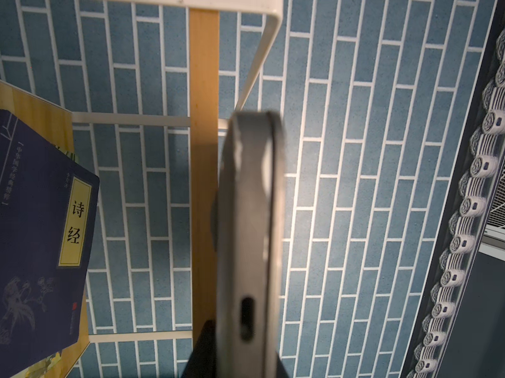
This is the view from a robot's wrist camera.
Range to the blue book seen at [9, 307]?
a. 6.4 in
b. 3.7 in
a

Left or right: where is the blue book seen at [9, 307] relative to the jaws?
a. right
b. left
b

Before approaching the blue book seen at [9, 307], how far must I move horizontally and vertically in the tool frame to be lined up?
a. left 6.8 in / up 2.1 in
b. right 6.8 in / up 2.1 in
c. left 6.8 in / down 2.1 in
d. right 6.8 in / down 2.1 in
c

